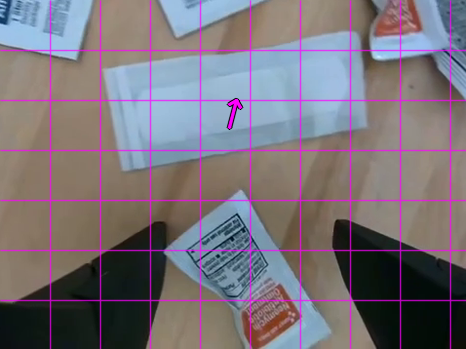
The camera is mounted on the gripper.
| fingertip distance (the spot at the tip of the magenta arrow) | 5 cm |
